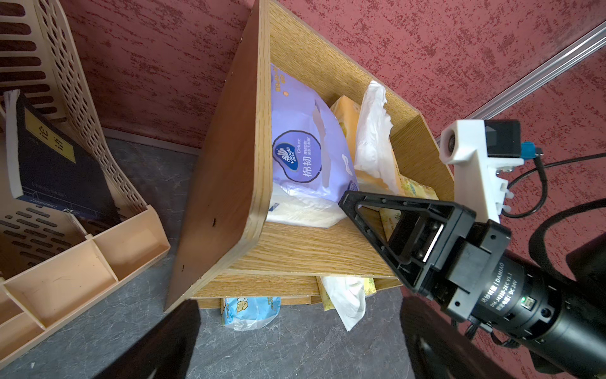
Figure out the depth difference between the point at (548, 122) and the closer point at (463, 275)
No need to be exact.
0.43 m.

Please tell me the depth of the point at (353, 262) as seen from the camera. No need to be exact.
Depth: 0.24 m.

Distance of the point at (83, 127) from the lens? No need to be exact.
Roughly 0.37 m from the viewpoint.

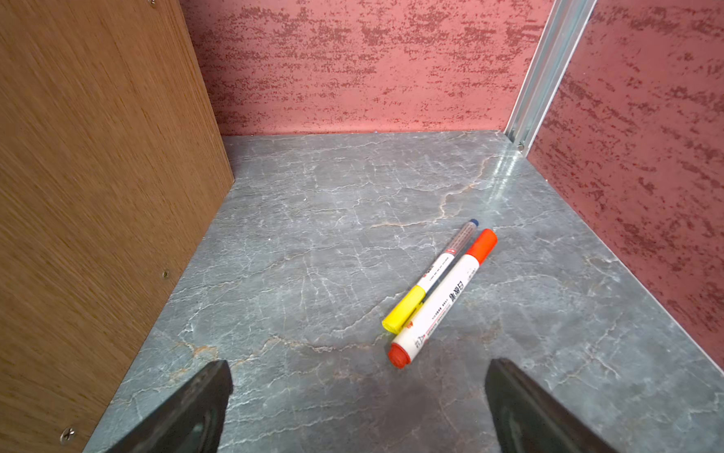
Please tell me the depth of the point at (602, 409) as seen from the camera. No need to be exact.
Depth: 0.18 m.

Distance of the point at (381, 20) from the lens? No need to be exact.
Roughly 0.35 m from the viewpoint.

